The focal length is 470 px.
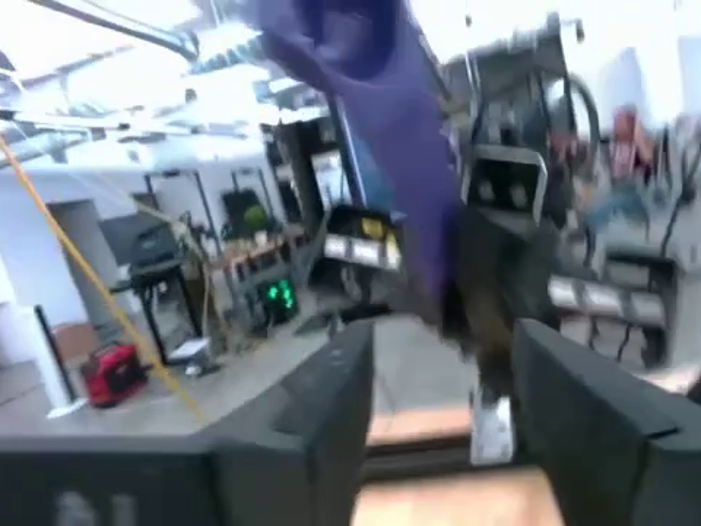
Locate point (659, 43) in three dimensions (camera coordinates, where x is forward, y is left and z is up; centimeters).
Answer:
(409.1, -285.7, 204.1)

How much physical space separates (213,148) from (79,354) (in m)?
2.497

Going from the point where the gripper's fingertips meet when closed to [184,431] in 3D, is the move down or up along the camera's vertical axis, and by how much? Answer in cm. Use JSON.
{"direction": "down", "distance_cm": 102.4}

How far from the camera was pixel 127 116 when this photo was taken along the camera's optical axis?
5.121 meters

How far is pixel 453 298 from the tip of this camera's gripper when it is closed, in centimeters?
10.5

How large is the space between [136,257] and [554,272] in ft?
14.637

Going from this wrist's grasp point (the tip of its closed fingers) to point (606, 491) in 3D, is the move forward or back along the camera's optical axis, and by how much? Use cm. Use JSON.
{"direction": "back", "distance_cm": 4.5}

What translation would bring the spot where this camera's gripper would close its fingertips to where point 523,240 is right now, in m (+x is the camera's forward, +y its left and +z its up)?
(0.106, -0.059, 0.031)

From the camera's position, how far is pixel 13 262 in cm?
560.7

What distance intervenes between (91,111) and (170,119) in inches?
29.47

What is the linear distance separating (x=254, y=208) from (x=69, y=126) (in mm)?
1967

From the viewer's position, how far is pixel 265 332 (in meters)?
4.749

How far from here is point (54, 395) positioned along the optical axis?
13.300 feet

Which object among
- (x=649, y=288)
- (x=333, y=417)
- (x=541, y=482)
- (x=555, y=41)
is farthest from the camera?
(x=555, y=41)

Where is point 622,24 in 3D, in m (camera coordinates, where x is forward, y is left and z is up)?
(4.080, -2.489, 2.190)

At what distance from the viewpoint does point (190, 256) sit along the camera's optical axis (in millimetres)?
4476

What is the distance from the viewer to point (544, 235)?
21.6cm

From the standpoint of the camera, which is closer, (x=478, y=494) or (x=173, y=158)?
(x=478, y=494)

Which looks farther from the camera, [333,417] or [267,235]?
[267,235]

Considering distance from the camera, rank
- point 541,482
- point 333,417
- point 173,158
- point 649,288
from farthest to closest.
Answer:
1. point 173,158
2. point 541,482
3. point 649,288
4. point 333,417

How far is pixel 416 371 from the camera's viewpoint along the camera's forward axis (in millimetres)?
2798

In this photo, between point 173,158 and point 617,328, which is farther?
point 173,158

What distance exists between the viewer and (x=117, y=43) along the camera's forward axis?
4.757m

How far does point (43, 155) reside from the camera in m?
5.246

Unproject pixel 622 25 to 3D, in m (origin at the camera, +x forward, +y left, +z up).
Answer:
(4.083, -2.491, 2.178)

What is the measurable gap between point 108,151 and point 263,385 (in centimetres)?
338.4

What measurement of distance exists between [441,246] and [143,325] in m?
5.011
